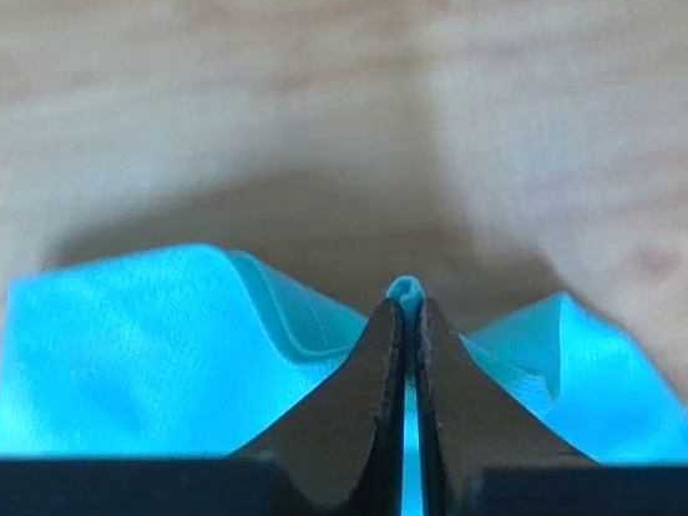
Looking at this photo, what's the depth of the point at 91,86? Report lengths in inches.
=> Roughly 7.3 inches.
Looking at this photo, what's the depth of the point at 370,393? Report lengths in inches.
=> Roughly 3.9 inches.
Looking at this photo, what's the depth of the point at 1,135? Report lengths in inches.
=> Roughly 7.5 inches.
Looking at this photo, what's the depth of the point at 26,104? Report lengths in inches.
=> Roughly 7.4 inches.
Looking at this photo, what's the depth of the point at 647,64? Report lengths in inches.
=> Roughly 6.9 inches.
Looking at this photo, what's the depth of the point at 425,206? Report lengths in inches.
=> Roughly 7.5 inches.
